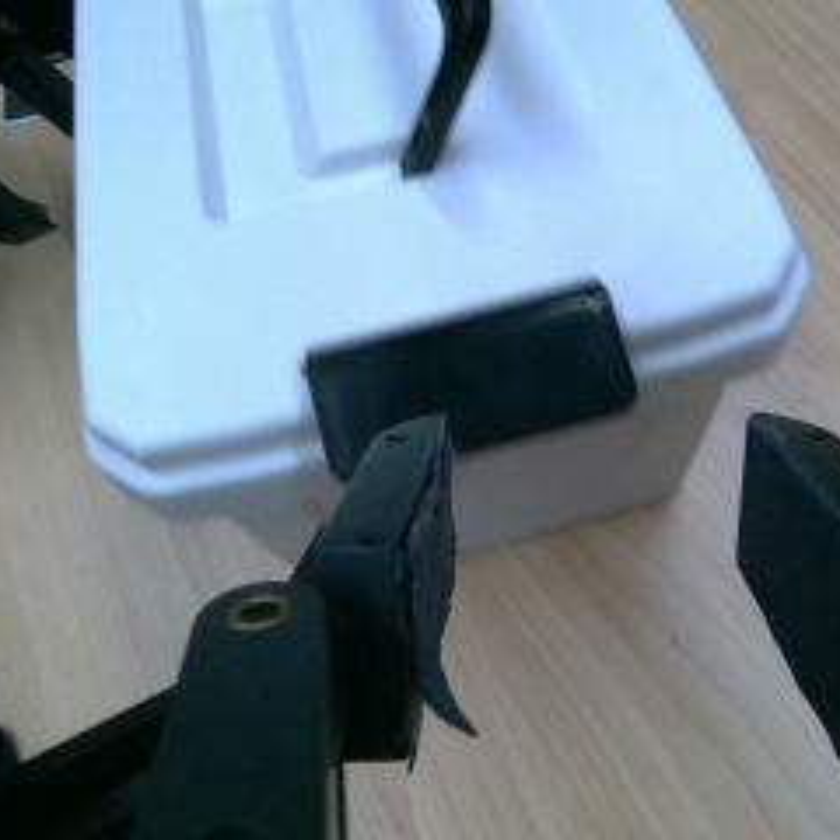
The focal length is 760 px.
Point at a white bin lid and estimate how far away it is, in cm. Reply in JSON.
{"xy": [271, 253], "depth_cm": 18.8}
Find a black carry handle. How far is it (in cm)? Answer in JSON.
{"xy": [428, 127], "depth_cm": 18.2}
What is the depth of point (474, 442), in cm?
17.0
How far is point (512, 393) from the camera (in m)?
0.170
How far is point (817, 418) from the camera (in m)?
0.320
